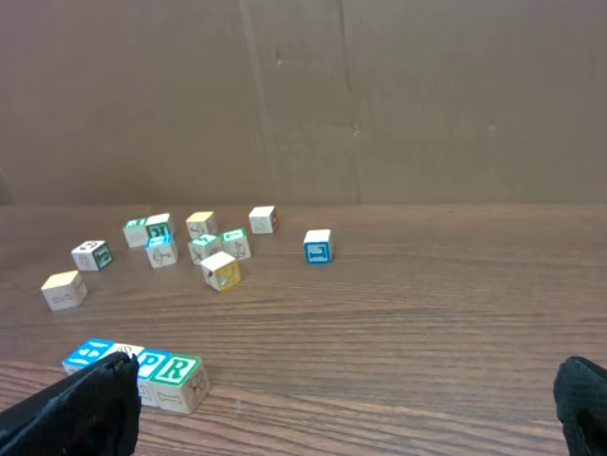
<question>Fingertips: closer than 0.17 metres to the blue-faced cube at 318,246? Return JSON.</question>
<answer>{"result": false}</answer>
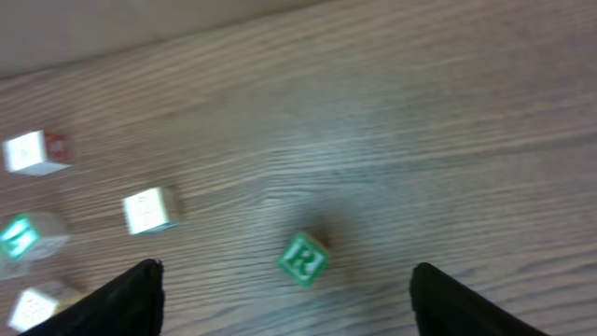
<question>Fingertips: closer than 0.12 metres to the wooden cube at 34,234? Return JSON.</question>
<answer>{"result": false}</answer>
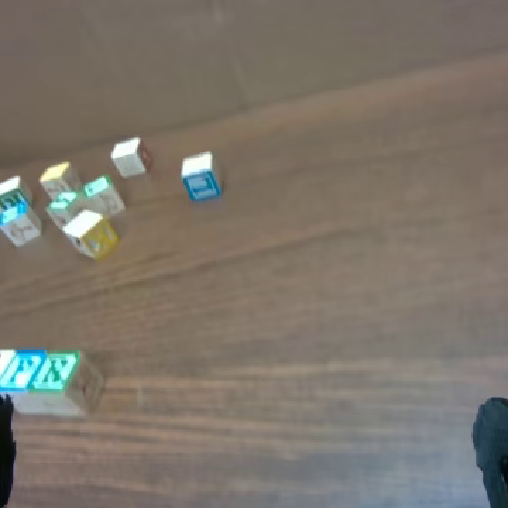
<question>Fingertips: closer than 0.76 metres to the blue-faced cube at 199,174? Return JSON.</question>
<answer>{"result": true}</answer>
